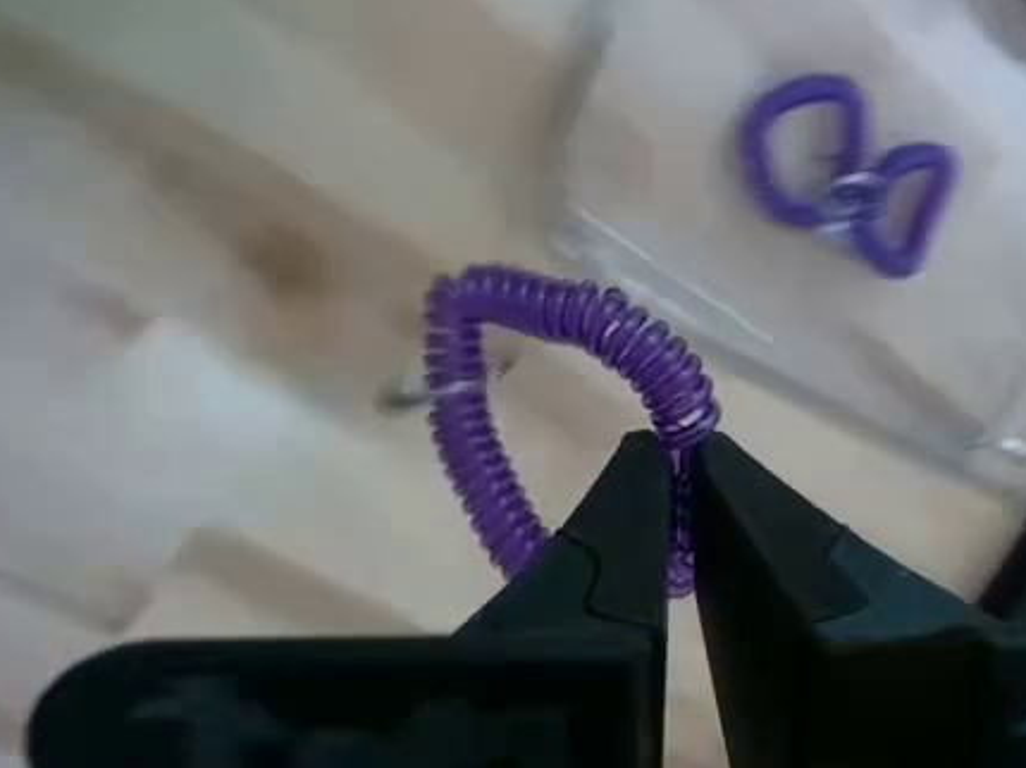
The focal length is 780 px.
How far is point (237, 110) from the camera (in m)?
0.222
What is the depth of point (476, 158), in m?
0.245
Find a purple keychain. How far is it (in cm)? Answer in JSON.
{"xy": [862, 180], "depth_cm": 27.3}
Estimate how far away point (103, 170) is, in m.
0.214
